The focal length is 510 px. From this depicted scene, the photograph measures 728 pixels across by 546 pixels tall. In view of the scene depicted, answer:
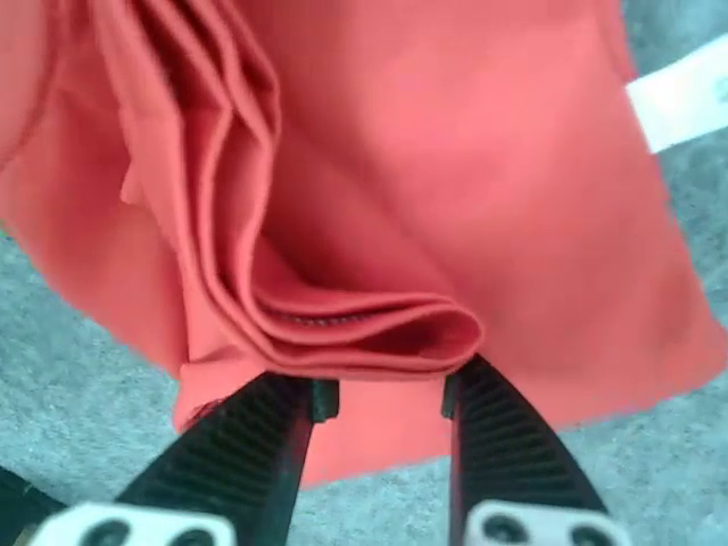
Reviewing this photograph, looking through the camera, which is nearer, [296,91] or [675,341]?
[296,91]

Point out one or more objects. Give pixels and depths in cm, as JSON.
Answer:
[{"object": "red shirt", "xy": [455, 172], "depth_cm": 11.5}]

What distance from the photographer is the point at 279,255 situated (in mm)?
120

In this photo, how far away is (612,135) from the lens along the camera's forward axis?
109mm

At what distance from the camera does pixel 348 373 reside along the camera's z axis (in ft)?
0.367

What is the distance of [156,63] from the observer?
88mm

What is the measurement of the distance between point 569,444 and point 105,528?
15.9cm

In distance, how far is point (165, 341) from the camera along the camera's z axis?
0.481 feet

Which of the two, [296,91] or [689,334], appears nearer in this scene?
[296,91]

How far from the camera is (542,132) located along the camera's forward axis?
0.357 feet

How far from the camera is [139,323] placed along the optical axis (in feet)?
0.468

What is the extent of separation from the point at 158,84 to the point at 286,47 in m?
0.026

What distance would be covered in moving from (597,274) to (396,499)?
0.139 meters

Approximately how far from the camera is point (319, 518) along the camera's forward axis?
0.751 feet

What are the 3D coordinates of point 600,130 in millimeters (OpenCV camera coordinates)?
(47, -30, 108)

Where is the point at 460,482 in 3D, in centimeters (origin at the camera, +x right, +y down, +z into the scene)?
(1.4, 3.5, 8.6)

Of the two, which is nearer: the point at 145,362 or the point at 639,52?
the point at 639,52

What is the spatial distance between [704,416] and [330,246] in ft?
0.463
